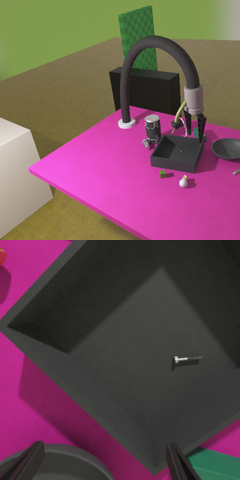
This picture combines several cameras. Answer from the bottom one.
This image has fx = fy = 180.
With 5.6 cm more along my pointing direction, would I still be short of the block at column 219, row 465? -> Yes
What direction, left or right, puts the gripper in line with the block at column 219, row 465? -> right
